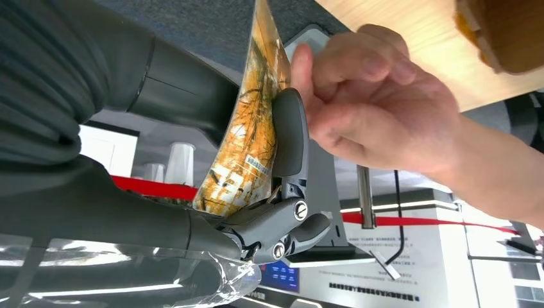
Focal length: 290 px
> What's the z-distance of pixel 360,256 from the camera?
153 centimetres
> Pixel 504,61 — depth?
18 centimetres
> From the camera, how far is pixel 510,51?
18 centimetres
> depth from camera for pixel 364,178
170 centimetres
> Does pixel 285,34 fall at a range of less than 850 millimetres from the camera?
no
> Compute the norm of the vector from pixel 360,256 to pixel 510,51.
152 centimetres
